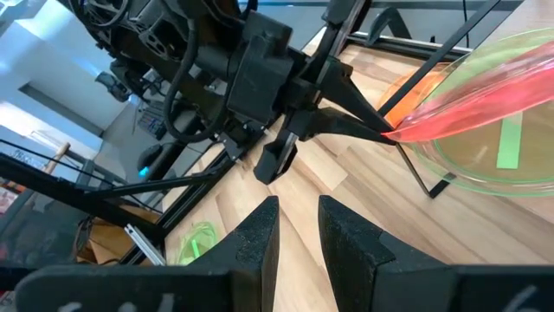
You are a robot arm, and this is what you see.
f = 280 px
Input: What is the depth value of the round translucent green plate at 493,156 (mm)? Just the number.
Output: 212
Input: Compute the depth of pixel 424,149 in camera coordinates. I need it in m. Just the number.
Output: 0.25
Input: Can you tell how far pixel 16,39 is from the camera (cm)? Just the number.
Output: 424
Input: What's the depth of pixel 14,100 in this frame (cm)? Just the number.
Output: 427
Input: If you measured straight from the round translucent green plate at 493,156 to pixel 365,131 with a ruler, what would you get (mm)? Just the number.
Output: 96
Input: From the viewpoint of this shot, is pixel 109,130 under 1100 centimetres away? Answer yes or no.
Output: yes
